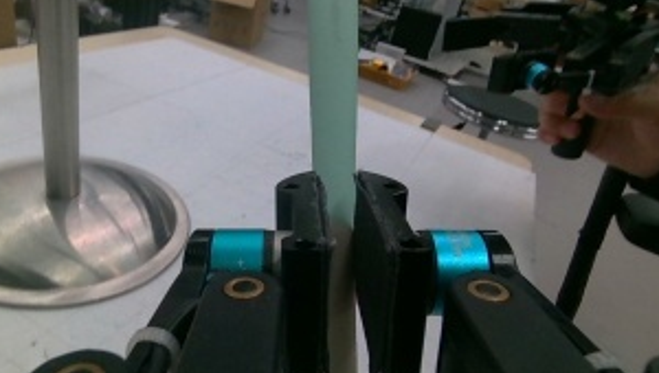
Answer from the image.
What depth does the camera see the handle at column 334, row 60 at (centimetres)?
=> 11.9 cm
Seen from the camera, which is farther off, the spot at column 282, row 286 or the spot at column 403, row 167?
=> The spot at column 403, row 167
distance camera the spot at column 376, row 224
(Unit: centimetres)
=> 8.5 cm
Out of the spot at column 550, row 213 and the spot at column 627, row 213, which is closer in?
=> The spot at column 627, row 213
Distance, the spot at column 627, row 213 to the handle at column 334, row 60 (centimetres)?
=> 38.9 cm
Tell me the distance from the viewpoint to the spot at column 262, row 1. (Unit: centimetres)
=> 297.0 cm
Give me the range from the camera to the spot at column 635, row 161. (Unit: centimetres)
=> 37.7 cm
